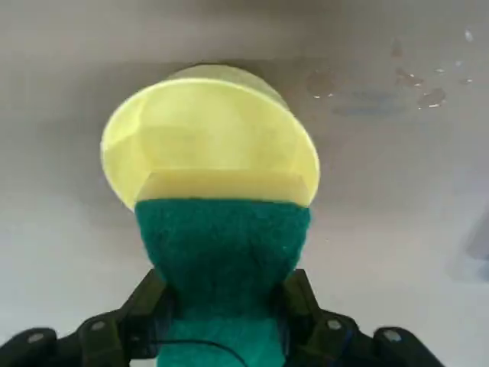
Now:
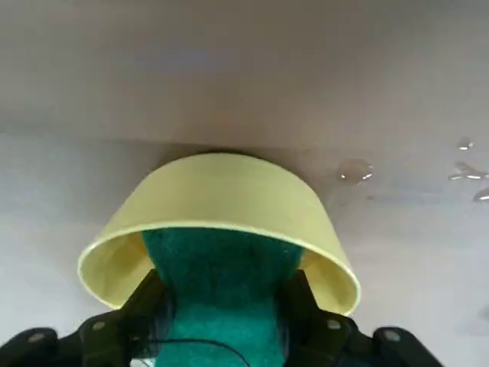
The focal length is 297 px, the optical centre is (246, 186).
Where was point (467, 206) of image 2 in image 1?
[414, 115]
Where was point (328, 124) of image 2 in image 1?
[289, 37]
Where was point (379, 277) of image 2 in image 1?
[359, 205]
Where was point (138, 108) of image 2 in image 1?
[153, 33]
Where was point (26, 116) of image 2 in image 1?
[73, 46]
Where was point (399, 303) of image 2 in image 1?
[384, 240]
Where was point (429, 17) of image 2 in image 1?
out of view
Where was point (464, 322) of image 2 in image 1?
[449, 263]
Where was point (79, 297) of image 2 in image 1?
[100, 249]
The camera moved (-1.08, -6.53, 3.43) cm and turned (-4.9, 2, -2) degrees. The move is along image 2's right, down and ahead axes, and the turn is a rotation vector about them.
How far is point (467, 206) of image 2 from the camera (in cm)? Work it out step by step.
Match in image 1: (414, 115)
Lens distortion: small
Without the rotation = (414, 115) rotated by (4.9, -2, 2) degrees = (407, 95)
Parallax in y = 95 - 206 = -111 px
Pixels from centre = 95 - 186 = -91 px
Depth = (focal length * move down - pixels from centre * move ahead) / parallax = (297 * (-6.53) - (-91) * 3.43) / (-111) = (-1939.41 - (-312.13)) / (-111) = -1627.28 / (-111) = 14.7 cm
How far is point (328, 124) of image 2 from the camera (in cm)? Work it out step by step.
Match in image 1: (289, 37)
Lens distortion: small
Without the rotation = (289, 37) rotated by (4.9, -2, 2) degrees = (286, 6)
Parallax in y = 6 - 124 = -118 px
Pixels from centre = 6 - 186 = -180 px
Depth = (focal length * move down - pixels from centre * move ahead) / parallax = (297 * (-6.53) - (-180) * 3.43) / (-118) = (-1939.41 - (-617.4)) / (-118) = -1322.01 / (-118) = 11.2 cm
